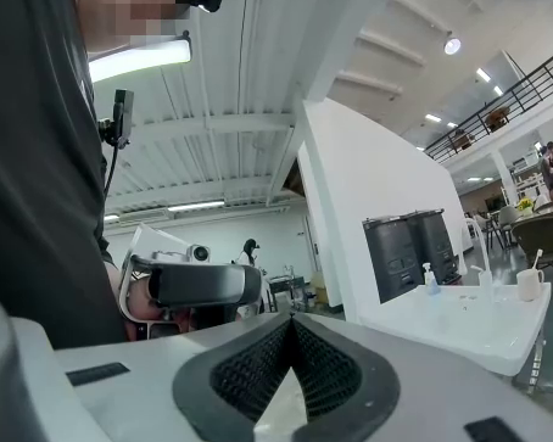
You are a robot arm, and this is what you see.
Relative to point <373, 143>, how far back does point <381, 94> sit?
It's 2.12m farther away.
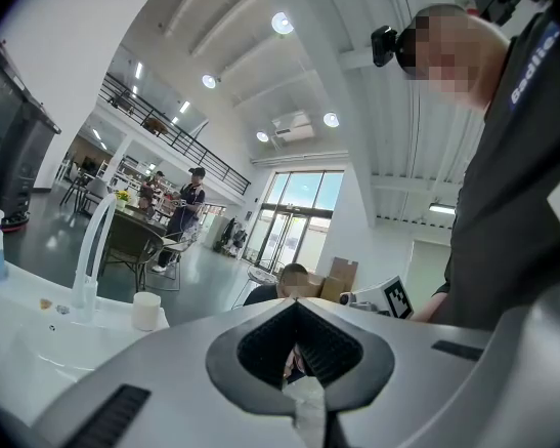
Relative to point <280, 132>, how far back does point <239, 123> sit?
It's 1.13m farther away.
